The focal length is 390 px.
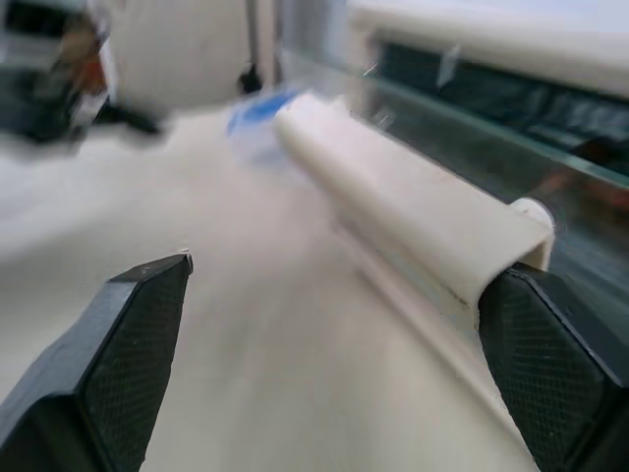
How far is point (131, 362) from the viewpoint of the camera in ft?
0.222

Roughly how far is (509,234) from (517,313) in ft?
0.063

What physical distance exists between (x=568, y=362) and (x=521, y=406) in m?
0.017

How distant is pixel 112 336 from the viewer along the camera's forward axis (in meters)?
0.063

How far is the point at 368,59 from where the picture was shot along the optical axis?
24.2 centimetres

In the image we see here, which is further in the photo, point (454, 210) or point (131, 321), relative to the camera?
point (454, 210)

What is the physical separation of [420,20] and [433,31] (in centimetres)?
1.1

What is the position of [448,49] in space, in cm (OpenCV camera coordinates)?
(7.0, -9.3, 19.2)

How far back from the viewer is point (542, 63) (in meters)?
0.152

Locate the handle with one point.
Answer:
(393, 197)

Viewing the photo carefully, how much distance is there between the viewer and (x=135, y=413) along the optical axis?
6.9 cm

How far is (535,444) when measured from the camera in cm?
7.0

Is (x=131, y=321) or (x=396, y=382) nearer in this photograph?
(x=131, y=321)

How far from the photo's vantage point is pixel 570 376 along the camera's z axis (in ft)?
0.204

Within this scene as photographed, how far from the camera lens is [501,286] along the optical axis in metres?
0.078

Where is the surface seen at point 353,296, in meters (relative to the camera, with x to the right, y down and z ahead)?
(0.034, 0.048, 0.305)
